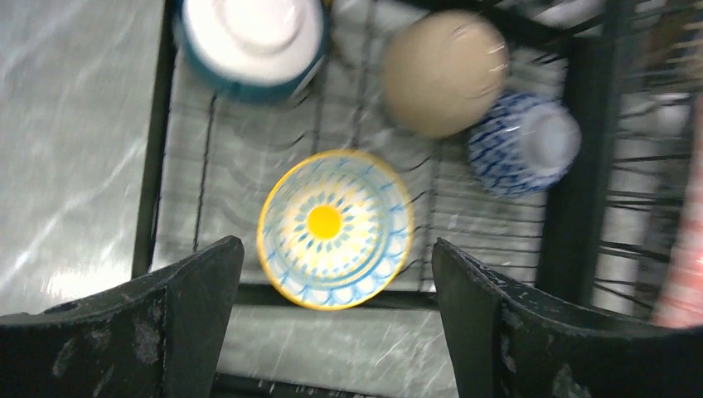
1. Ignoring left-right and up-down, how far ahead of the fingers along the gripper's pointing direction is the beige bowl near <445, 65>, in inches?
approximately 7.4in
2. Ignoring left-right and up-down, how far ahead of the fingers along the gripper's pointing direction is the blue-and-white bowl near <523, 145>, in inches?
approximately 6.8in
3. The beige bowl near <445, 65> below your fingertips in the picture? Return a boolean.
false
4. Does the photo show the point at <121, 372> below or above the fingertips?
below
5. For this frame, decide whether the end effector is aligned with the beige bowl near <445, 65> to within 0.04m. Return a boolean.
false
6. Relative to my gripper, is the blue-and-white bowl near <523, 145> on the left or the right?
right
